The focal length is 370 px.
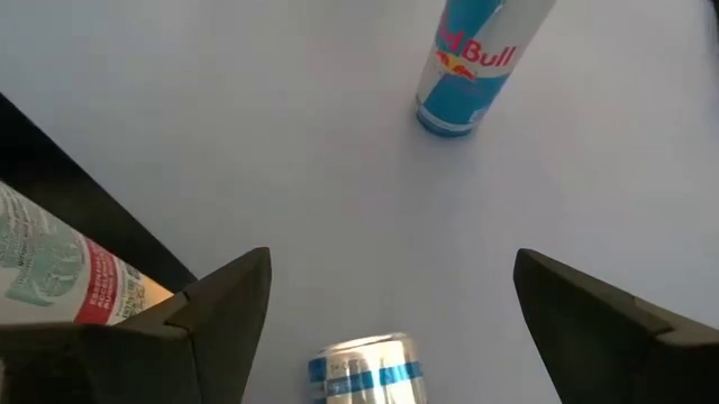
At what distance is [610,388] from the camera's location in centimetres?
7.0

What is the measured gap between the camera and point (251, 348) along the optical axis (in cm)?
8.9

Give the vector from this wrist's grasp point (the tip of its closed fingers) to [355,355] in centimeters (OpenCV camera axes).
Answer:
(-1.5, 4.7, 4.5)

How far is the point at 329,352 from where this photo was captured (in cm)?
15.7

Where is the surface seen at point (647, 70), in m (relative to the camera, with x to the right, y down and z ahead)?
(0.258, -0.121, 0.327)

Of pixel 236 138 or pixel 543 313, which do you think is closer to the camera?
pixel 543 313

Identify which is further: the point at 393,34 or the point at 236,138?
the point at 393,34

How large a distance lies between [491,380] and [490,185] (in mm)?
126

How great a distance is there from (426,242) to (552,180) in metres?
0.110

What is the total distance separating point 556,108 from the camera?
29.5 centimetres

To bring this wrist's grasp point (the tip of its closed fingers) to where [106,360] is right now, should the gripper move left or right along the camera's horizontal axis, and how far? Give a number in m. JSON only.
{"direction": "left", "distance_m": 0.043}

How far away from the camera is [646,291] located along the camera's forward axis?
228 mm

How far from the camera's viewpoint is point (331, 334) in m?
0.200

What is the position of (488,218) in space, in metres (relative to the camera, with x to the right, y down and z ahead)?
(0.082, 0.011, 0.243)

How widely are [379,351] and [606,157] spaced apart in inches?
9.38

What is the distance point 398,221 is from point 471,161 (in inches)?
2.97

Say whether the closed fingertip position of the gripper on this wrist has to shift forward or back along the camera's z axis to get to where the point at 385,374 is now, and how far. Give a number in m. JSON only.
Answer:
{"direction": "forward", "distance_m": 0.042}

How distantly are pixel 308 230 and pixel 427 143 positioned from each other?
11.0cm

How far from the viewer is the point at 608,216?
0.253 metres

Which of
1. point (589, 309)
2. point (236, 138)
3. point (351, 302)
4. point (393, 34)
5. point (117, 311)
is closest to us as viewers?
point (589, 309)

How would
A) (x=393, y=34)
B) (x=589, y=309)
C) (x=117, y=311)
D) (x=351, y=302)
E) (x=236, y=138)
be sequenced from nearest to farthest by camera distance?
(x=589, y=309)
(x=117, y=311)
(x=351, y=302)
(x=236, y=138)
(x=393, y=34)

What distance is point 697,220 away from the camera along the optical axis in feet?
0.845

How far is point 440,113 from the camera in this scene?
0.819 feet

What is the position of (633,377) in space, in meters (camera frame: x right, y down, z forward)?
(0.048, 0.032, 0.065)

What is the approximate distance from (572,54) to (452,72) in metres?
0.186

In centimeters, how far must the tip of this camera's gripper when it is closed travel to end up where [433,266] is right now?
12.1

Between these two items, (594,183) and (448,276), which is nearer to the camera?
(448,276)
